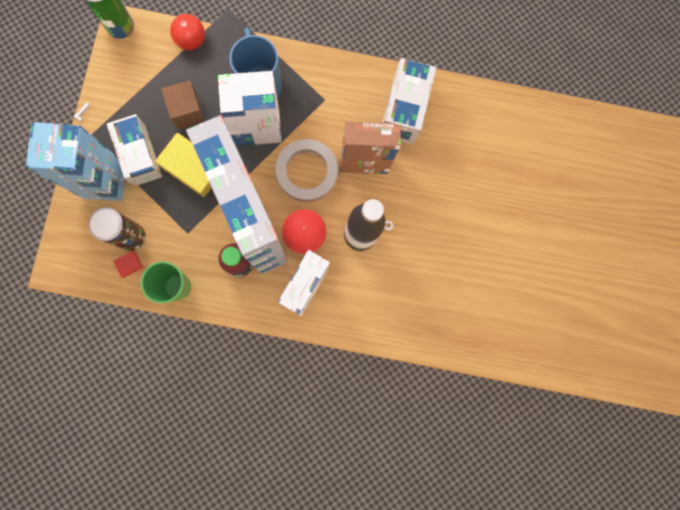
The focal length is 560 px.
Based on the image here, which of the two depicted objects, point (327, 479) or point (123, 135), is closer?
point (123, 135)

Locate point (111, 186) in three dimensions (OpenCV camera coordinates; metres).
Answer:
(-0.394, -0.118, 0.967)

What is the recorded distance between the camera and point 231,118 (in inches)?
35.93

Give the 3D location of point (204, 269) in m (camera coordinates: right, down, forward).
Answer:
(-0.245, 0.027, 1.018)

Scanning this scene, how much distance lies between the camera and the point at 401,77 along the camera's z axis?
0.996 meters

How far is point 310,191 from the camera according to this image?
1020 mm

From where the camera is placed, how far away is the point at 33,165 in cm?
81.6

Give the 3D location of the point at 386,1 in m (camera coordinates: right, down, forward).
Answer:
(0.152, -0.829, 1.832)

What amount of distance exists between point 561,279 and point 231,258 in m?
0.602

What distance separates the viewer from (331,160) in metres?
1.029

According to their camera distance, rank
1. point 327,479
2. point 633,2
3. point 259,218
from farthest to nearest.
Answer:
point 633,2 → point 327,479 → point 259,218

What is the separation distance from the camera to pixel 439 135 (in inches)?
42.11

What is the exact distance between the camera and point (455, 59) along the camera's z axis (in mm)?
1818

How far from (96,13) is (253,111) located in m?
0.359

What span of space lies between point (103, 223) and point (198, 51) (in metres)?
0.398

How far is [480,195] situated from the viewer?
41.68 inches

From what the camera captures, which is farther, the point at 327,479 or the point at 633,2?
the point at 633,2

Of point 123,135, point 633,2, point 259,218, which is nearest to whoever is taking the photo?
point 259,218

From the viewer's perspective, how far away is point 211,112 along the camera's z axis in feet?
3.458

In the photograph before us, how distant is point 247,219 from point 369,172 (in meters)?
0.364

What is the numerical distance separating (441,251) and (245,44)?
509 mm

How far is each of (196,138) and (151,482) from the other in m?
1.231
